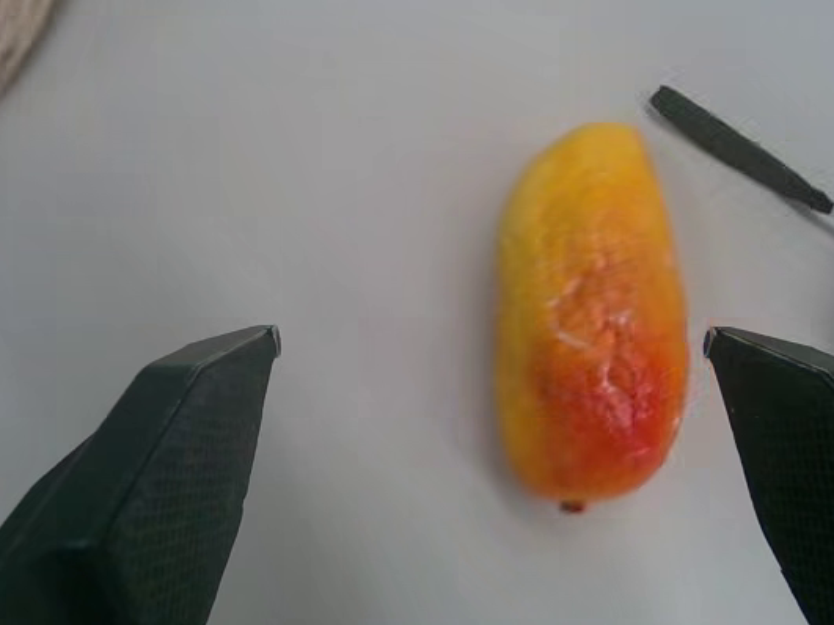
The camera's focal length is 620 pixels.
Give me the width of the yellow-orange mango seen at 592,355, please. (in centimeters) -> 4.7 centimeters
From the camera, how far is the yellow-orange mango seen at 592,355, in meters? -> 0.147 meters
